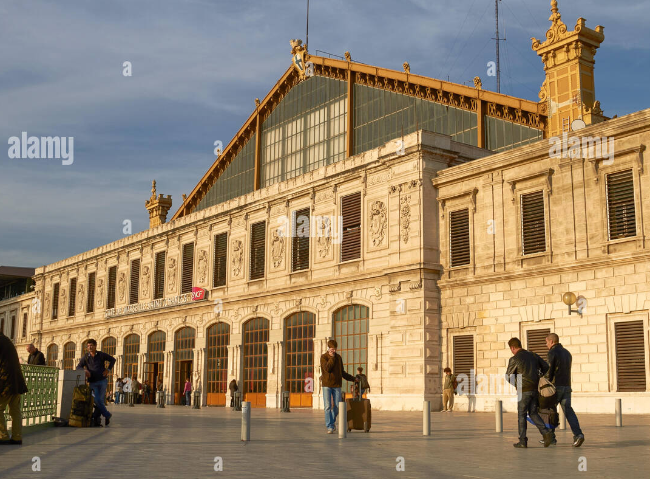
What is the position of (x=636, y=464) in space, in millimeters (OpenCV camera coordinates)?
(4097, 2952, 9592)

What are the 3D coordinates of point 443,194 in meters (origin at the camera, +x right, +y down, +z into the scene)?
(4.93, -1.85, 30.33)

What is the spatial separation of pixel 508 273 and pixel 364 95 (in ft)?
61.7

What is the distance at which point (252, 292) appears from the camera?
39.0 m

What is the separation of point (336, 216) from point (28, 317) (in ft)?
144

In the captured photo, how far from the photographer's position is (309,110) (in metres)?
46.8

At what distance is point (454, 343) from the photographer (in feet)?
95.7

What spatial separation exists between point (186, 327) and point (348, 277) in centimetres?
1563

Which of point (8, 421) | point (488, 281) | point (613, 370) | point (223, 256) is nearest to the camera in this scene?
point (8, 421)

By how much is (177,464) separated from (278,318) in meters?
27.3

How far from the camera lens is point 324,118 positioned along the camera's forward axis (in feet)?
148

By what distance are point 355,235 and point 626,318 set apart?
13.1 metres

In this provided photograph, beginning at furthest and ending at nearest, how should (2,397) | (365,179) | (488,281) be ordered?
(365,179)
(488,281)
(2,397)

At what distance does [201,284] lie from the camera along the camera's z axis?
4353cm

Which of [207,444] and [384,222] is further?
[384,222]

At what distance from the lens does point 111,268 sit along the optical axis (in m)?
53.9

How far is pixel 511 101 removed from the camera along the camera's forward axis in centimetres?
3680

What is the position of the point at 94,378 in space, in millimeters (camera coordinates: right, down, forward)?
(-5762, 3464, 17984)

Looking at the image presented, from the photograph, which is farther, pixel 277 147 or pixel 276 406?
pixel 277 147

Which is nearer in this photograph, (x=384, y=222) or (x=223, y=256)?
(x=384, y=222)

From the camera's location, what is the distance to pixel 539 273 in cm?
2635

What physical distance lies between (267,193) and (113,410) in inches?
547

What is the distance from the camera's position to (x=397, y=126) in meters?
40.7
